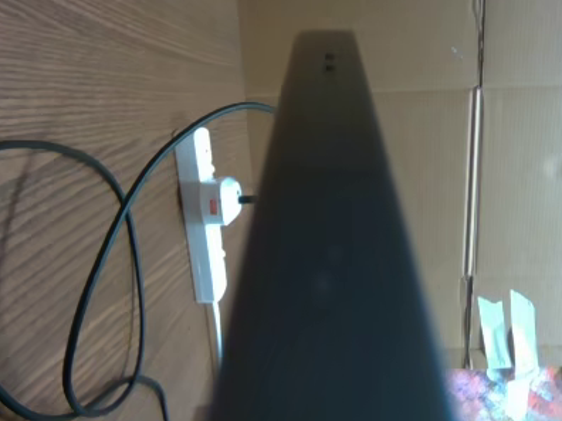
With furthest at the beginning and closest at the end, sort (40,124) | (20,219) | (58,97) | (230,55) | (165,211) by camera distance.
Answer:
(230,55) > (165,211) > (58,97) > (40,124) > (20,219)

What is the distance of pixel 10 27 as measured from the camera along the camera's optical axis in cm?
28.0

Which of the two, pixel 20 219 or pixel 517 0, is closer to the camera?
pixel 20 219

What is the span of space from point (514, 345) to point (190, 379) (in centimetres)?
76.8

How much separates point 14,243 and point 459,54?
80.7 cm

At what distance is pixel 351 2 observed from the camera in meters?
0.845

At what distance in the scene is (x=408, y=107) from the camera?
875mm

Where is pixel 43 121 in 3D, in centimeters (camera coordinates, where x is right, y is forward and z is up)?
(-14.6, 30.2, 5.5)

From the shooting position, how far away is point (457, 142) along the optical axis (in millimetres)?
880

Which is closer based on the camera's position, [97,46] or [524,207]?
[97,46]

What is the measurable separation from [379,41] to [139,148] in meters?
0.582

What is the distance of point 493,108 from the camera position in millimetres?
856

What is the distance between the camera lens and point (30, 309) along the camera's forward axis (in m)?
0.280

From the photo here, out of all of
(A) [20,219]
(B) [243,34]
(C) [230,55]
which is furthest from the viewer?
(B) [243,34]

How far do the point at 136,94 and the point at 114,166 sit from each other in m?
0.086

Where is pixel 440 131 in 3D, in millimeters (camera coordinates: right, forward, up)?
(312, 879, 155)

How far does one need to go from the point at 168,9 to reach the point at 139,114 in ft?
0.511

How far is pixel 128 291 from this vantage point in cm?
39.8

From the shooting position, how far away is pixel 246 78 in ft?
2.948

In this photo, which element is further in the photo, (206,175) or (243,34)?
(243,34)

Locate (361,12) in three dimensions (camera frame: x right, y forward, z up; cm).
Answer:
(14.9, 84.7, 36.4)

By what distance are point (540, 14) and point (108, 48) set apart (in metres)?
0.774

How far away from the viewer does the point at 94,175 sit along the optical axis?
0.357 metres
